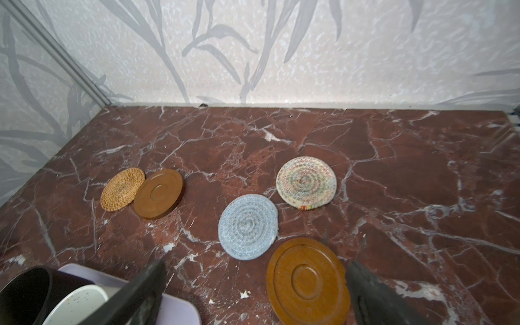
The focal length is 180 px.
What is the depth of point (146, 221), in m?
0.368
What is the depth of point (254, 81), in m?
0.501
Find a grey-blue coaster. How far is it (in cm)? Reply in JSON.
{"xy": [248, 222], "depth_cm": 31.7}
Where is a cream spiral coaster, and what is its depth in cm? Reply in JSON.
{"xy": [306, 177], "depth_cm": 34.4}
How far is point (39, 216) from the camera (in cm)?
43.9
